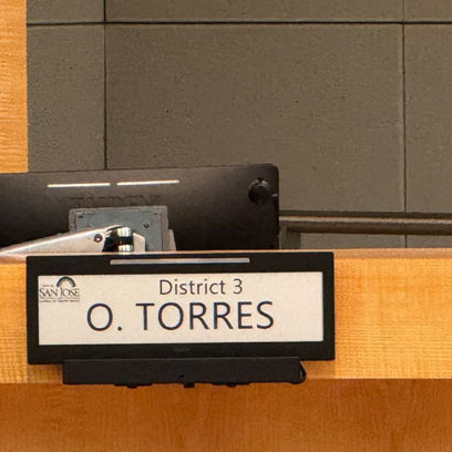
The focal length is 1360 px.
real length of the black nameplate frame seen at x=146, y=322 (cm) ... 43.1
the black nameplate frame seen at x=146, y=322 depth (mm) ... 1909
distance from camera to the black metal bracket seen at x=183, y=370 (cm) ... 190.9
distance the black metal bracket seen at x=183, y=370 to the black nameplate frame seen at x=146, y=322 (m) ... 0.084
